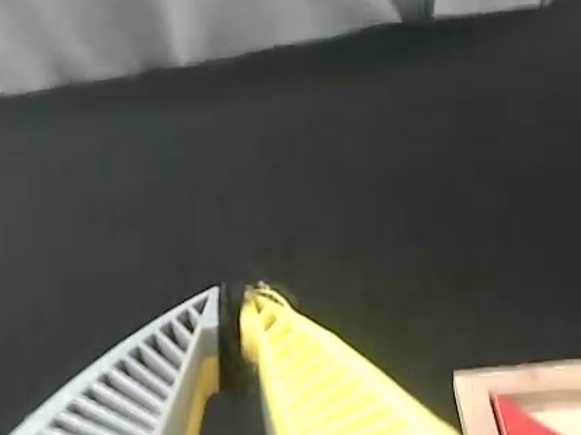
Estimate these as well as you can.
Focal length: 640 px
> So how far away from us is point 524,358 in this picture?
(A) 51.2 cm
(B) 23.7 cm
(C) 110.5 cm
B
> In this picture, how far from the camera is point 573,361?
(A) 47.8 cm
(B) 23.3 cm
B
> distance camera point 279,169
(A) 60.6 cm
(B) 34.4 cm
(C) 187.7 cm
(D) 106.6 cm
B
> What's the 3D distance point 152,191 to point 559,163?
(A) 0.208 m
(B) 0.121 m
A
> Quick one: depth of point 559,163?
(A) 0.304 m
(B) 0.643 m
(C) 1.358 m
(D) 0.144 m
A
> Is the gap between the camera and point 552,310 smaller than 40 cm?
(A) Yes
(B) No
A
